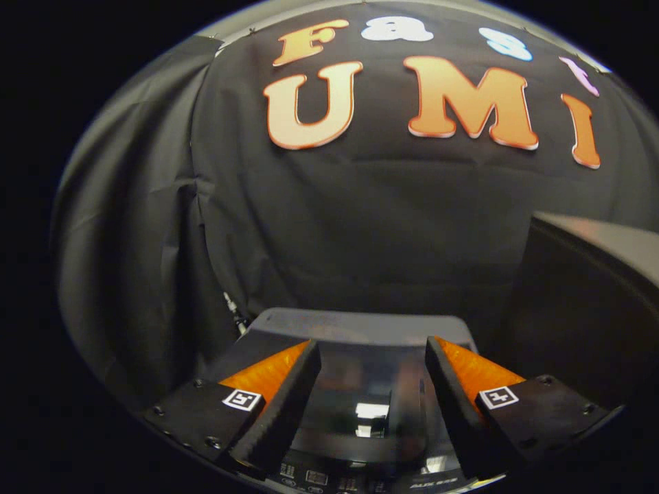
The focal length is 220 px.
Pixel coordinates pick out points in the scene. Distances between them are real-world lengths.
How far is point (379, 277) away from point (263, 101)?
0.73 metres

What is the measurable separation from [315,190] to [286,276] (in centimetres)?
31.5

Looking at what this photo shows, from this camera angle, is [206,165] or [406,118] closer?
[406,118]

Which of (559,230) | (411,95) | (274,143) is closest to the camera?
(559,230)

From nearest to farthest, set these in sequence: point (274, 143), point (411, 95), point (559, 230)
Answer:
point (559, 230)
point (411, 95)
point (274, 143)

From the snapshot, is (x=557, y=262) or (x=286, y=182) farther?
(x=286, y=182)

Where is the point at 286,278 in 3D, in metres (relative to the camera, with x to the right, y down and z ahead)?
(-0.138, 0.113, 0.686)

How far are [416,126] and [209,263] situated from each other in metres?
0.76

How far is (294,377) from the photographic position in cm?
9.8

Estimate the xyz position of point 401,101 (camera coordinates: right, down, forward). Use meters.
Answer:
(0.153, -0.421, 0.415)

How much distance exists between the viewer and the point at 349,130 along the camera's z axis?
18.91 inches

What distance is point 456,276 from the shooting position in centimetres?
51.3

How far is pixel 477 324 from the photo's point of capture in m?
0.54

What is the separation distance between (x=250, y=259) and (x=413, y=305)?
0.53m

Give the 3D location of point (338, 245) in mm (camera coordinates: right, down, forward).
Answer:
(22, -3, 589)

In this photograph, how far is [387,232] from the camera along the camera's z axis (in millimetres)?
533

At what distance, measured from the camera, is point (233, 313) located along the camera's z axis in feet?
2.44

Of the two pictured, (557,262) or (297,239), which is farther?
(297,239)

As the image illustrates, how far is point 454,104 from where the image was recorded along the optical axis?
36.8 cm

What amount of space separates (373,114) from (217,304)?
0.83 m

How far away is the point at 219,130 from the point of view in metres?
0.57

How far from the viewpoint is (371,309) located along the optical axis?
0.62m

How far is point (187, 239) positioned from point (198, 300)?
23.0cm
